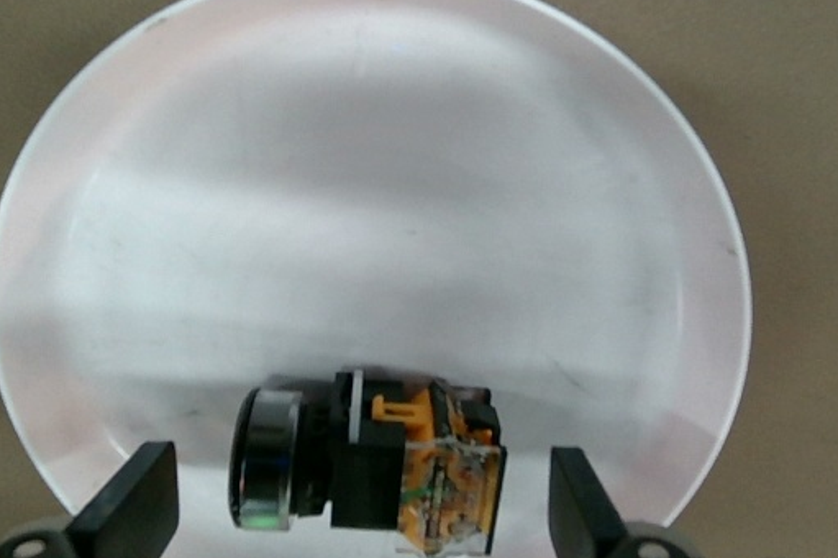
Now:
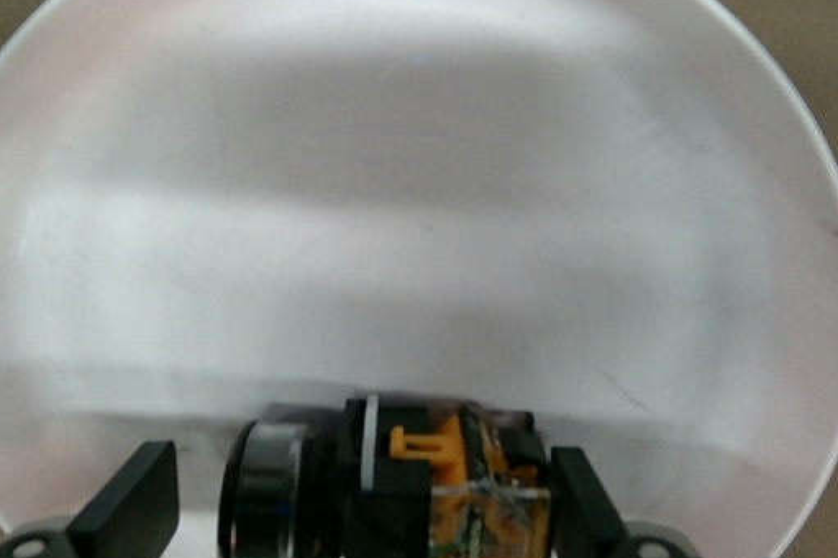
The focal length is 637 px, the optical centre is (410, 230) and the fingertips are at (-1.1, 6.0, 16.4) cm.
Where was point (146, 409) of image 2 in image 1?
[166, 374]
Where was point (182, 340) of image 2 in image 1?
[200, 316]
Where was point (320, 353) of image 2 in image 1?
[315, 331]
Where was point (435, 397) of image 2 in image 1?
[409, 373]
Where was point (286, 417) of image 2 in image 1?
[285, 385]
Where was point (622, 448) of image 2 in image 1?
[562, 419]
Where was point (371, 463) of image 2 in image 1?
[357, 422]
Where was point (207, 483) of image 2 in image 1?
[213, 442]
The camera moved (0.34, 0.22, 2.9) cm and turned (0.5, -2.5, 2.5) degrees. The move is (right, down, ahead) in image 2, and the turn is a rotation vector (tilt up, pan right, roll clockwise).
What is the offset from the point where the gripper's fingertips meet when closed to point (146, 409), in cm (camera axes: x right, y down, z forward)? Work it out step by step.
Same point in image 1: (166, 374)
Lens distortion: small
With the camera's turn undone = (166, 374) rotated by (-0.5, 2.5, -2.5) degrees = (203, 387)
Shift in x = 203 − 146 = 57 px
Pixels from centre = 203 − 410 = -207 px
Depth = (focal length × move right − pixels from centre × move ahead) ÷ shift = (637 × 0.34 − (-207) × 2.9) ÷ 57 = (216.58 − (-600.3)) ÷ 57 = 816.88 ÷ 57 = 14.3 cm
Right of the camera = (x − centre x) × depth ÷ focal length = (146 − 410) × 14.3 ÷ 637 = -5.9 cm
Down from the camera = (y − centre y) × depth ÷ focal length = (409 − 230) × 14.3 ÷ 637 = 4.0 cm
From the fingertips = (right, down, depth) − fingertips = (-5.9, 4.0, 14.3) − (-1.1, 6.0, 16.4) = (-4.8, -2.0, -2.1) cm
Is that point where the fingertips would close? no
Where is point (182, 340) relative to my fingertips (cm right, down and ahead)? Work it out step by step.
Same point in image 1: (200, 316)
Lens distortion: small
With the camera's turn undone = (200, 316) rotated by (-0.5, 2.5, -2.5) degrees = (234, 329)
Shift in x = 234 − 182 = 52 px
Pixels from centre = 234 − 410 = -176 px
Depth = (focal length × move right − pixels from centre × move ahead) ÷ shift = (637 × 0.34 − (-176) × 2.9) ÷ 52 = (216.58 − (-510.4)) ÷ 52 = 726.98 ÷ 52 = 14.0 cm
Right of the camera = (x − centre x) × depth ÷ focal length = (182 − 410) × 14.0 ÷ 637 = -5.0 cm
Down from the camera = (y − centre y) × depth ÷ focal length = (340 − 230) × 14.0 ÷ 637 = 2.4 cm
From the fingertips = (right, down, depth) − fingertips = (-5.0, 2.4, 14.0) − (-1.1, 6.0, 16.4) = (-3.9, -3.6, -2.4) cm
Is that point where the fingertips would close? no
